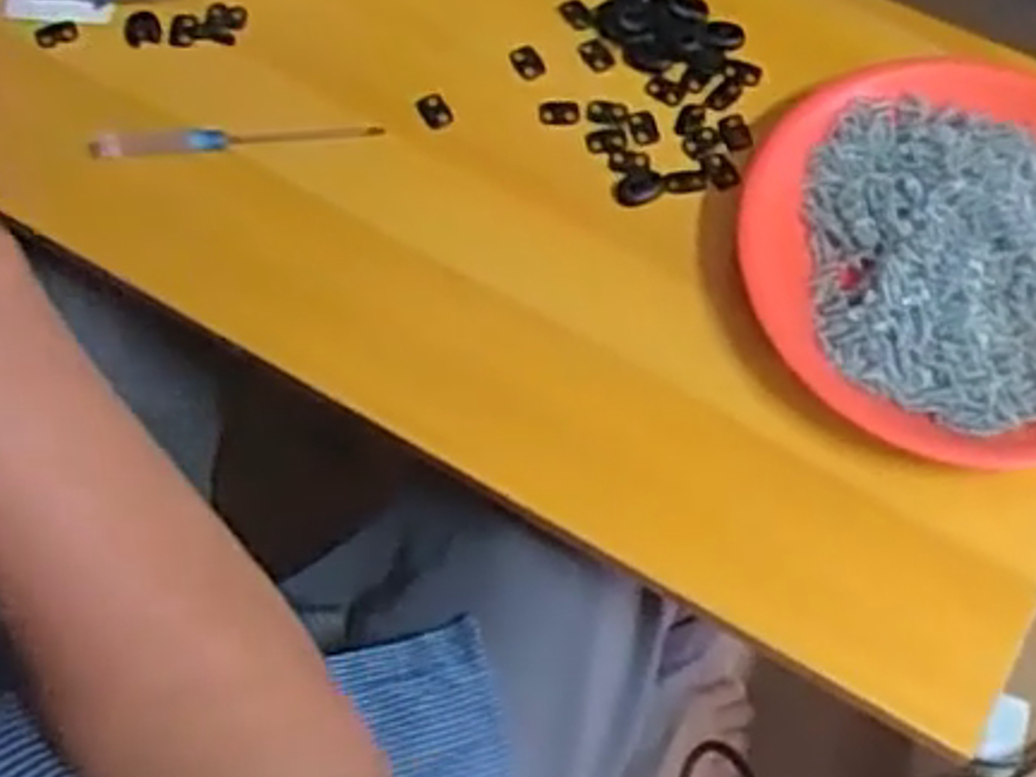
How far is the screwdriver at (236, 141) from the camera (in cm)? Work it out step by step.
Opposite edges: (88, 147), (383, 130)
True size across the view ~ 12.9 cm
Size in the image = sqrt((383 - 88)**2 + (147 - 130)**2) = 295 px
Focal length ~ 1420 px
Distance from the camera = focal length * true size / size in the image = 1420 * 12.9 / 295 = 62.1 cm
